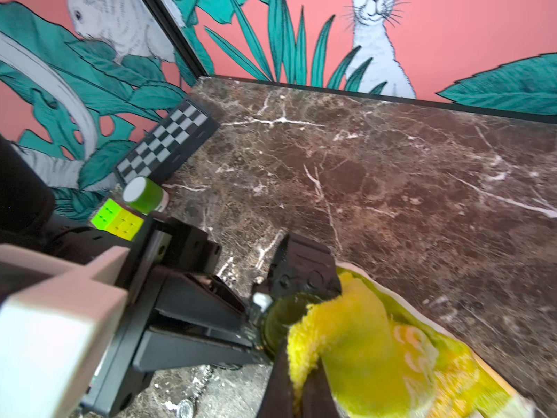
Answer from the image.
Estimate the camera's range to the point at (253, 275). No need to be exact.
Answer: Its depth is about 369 millimetres.
Where along the depth axis is the point at (239, 237), counting from the camera? No need to be exact.
Answer: Maybe 410 millimetres.
Work out how far the point at (493, 277) is from the camera's viewpoint. No need to be exact.
Answer: It's 255 millimetres away.
For this photo, is the point at (141, 23) or the point at (537, 54) closer to the camera?
Answer: Going with the point at (537, 54).
Which sits in front relative to the camera, the point at (380, 117) or the point at (455, 198)?
Answer: The point at (455, 198), it seems.
Between the point at (239, 237) and the point at (253, 275), what's the distance? No need to be exact.
Answer: I get 72 millimetres.
